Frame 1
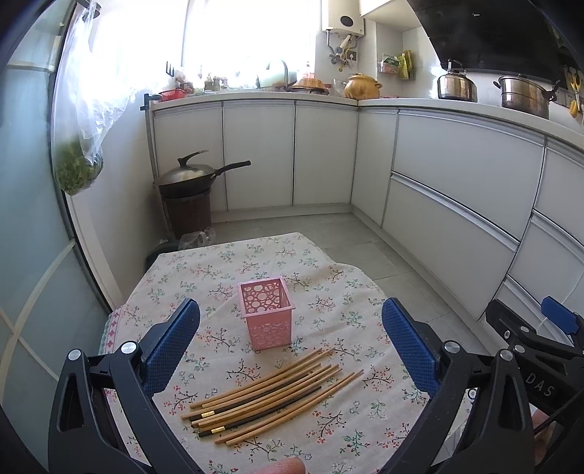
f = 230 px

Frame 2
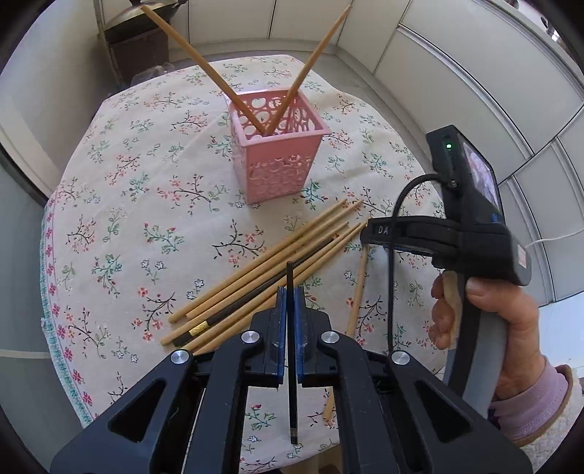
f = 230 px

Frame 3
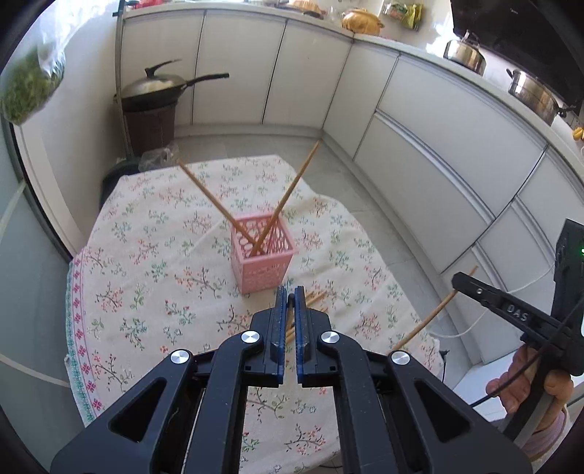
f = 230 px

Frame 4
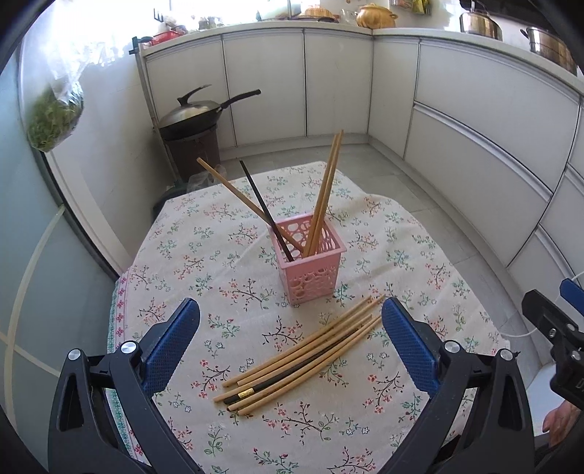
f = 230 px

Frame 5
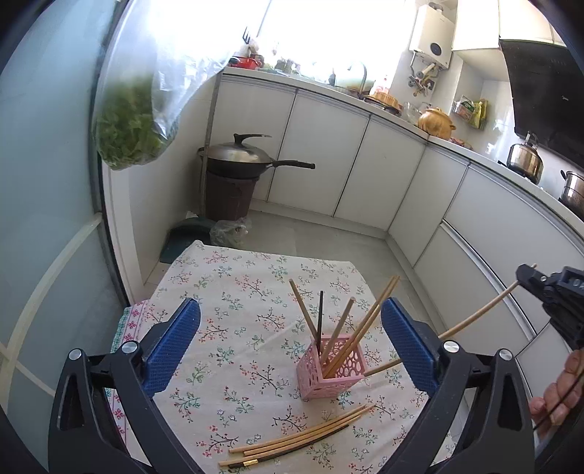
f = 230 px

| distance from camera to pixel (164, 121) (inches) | 6.1 |
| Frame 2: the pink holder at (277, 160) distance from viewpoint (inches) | 7.3 |
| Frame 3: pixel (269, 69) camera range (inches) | 36.1 |
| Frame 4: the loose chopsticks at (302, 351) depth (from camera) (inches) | 10.2 |
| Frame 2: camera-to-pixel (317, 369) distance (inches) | 2.7 |
